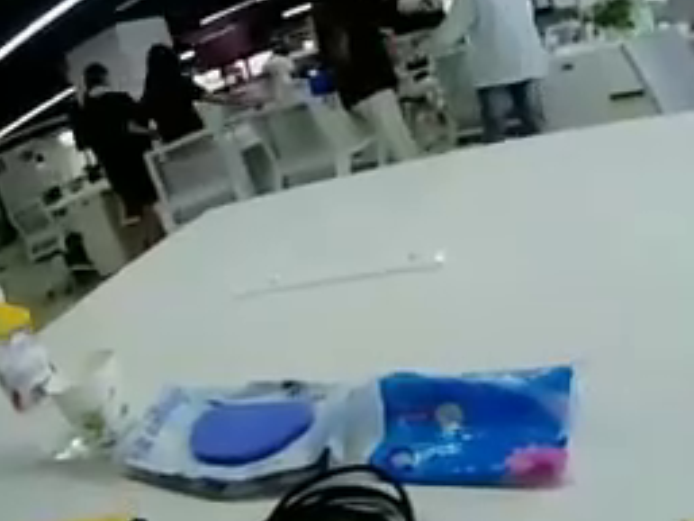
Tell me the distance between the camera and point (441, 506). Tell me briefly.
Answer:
Somewhere near 30.4 cm.
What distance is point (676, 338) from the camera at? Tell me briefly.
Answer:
36.7 cm.
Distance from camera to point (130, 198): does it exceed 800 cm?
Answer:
No.
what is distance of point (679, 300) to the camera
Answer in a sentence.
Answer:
It's 41.0 cm away.
